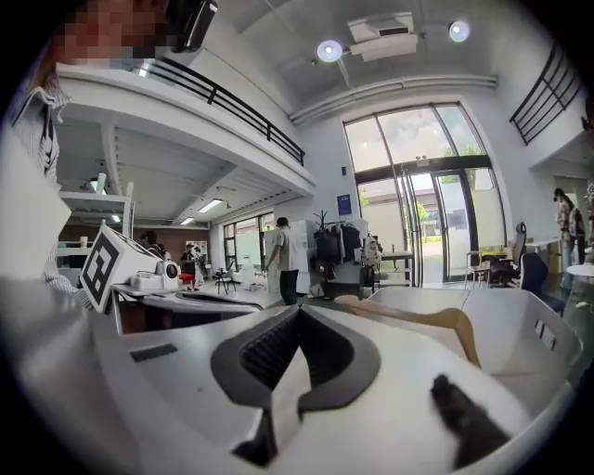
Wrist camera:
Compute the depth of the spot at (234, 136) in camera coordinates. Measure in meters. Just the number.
1.585

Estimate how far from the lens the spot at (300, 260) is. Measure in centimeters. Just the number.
309.3

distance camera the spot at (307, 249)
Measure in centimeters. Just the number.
307.4

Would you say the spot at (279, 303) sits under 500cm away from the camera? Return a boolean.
True

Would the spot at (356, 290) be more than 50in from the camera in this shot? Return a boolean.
True

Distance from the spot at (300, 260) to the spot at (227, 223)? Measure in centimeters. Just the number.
396.2

